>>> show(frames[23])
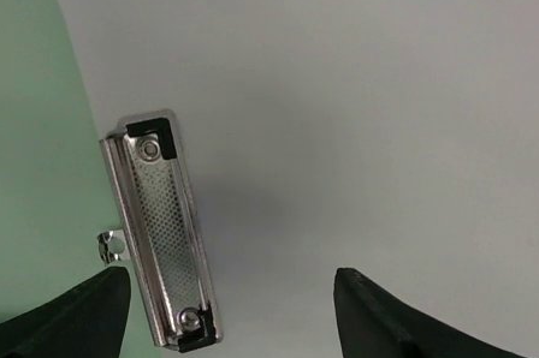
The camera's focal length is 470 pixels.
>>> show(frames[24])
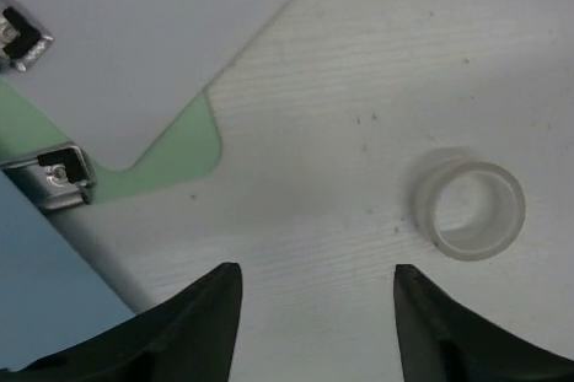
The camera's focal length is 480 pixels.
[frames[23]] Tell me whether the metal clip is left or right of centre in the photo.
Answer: Left
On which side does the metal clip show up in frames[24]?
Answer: Left
